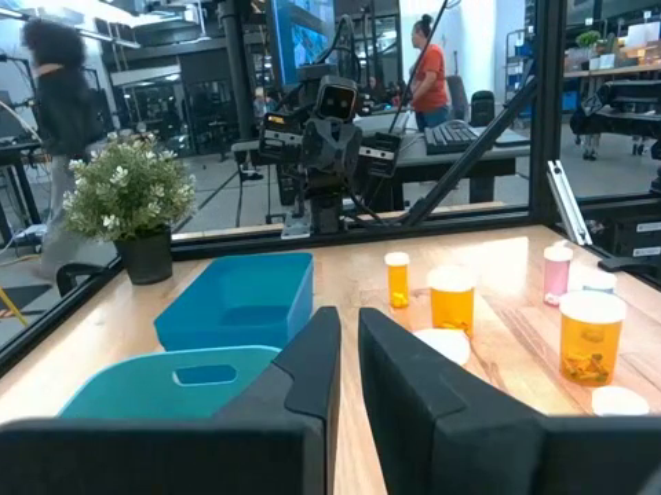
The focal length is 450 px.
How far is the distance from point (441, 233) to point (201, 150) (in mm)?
4183

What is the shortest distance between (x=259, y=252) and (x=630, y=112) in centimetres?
73.6

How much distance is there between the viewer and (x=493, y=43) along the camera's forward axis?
3678mm

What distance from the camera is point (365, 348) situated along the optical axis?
9.2 cm

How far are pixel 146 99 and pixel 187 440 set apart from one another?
15.835 ft

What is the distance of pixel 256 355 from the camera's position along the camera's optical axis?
31.4 cm

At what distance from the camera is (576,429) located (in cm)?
3.6

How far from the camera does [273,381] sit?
0.223ft

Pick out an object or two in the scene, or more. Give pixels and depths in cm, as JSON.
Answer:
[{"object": "green potted plant", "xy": [131, 193], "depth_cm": 60.0}]

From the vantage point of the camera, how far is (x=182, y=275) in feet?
2.269

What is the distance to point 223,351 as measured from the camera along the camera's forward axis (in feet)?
1.040

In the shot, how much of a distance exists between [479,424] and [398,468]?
0.024 metres

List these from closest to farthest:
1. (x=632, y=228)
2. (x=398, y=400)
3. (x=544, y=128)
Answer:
(x=398, y=400), (x=544, y=128), (x=632, y=228)

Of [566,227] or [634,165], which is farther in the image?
[634,165]

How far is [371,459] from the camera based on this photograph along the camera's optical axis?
1.020ft

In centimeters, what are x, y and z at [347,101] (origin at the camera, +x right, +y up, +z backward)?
(2.2, 19.1, -58.3)

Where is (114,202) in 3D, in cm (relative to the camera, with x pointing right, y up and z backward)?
(-29.5, 6.1, -59.4)

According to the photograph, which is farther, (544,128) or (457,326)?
(544,128)
